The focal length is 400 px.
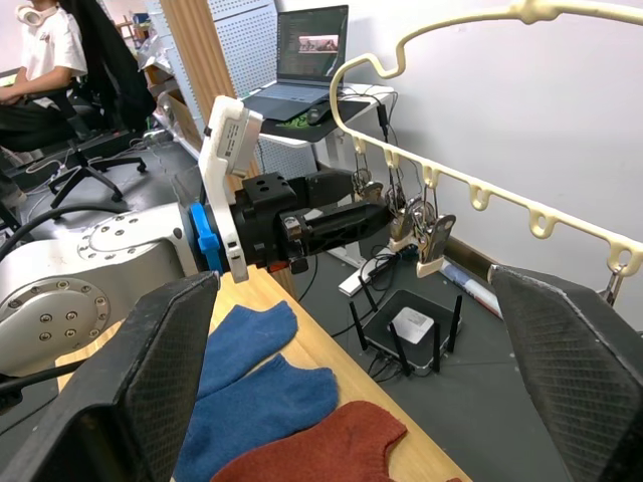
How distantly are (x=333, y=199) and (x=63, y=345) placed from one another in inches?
7.31

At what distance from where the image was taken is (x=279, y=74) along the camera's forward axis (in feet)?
4.45

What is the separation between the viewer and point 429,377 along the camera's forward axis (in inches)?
43.31

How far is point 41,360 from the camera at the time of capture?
0.21 metres

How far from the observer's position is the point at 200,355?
0.293ft

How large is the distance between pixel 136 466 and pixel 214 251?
0.18 meters

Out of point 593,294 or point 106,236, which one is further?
point 106,236

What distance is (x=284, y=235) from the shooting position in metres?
0.25

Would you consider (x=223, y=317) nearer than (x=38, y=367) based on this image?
No

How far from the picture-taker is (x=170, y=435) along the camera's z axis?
0.07 m

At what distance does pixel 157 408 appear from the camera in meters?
0.07

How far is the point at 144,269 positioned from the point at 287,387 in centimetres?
24.3

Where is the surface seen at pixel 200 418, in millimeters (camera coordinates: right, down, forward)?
(-123, 175, 388)

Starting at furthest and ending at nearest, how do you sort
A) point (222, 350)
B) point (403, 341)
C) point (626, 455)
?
point (403, 341) → point (222, 350) → point (626, 455)

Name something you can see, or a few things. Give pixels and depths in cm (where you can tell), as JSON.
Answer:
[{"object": "seated person", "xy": [45, 70]}, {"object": "laptop", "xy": [309, 51], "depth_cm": 123.7}]

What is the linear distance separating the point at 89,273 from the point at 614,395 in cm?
22.1

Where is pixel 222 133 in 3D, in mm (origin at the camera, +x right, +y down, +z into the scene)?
(-56, -60, 215)

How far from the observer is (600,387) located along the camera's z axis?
0.214 feet
